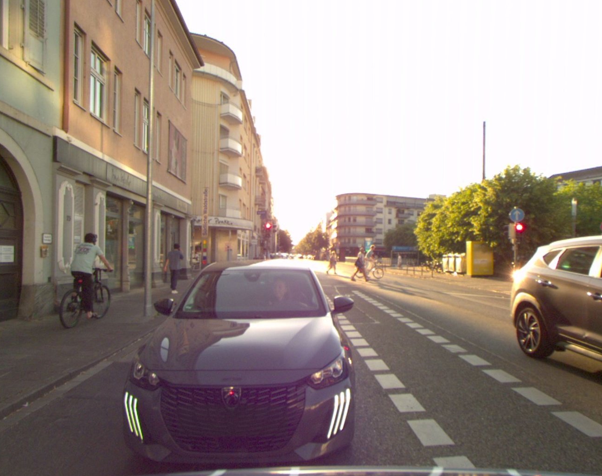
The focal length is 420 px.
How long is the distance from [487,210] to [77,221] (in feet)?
81.7

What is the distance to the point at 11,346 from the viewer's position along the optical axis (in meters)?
6.68

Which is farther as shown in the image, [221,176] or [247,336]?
[221,176]

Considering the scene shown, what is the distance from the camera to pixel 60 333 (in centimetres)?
739

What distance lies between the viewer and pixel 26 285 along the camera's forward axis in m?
8.30

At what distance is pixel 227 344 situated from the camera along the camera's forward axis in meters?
3.31

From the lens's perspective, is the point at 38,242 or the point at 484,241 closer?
the point at 38,242

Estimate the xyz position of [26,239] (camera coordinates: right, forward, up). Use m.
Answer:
(-5.46, 8.36, -0.04)

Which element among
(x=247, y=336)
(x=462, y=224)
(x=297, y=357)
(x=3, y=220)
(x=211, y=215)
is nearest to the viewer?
(x=297, y=357)

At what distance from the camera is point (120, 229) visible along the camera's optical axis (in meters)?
15.8

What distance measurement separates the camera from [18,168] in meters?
8.00

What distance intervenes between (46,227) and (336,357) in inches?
317

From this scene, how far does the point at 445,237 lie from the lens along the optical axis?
1375 inches

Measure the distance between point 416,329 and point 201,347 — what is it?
646 cm

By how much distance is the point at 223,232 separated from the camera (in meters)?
40.2

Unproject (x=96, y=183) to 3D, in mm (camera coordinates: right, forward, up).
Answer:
(-5206, 10790, 1370)

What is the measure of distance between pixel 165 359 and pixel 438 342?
5.65 meters

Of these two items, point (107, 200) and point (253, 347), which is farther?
point (107, 200)

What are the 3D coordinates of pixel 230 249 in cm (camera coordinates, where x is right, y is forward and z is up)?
(-559, 3370, -97)

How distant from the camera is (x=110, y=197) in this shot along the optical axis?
40.4 ft

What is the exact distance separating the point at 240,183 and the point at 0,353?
3387cm

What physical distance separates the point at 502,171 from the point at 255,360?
30216mm

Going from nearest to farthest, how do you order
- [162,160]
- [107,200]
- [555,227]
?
[107,200] < [162,160] < [555,227]
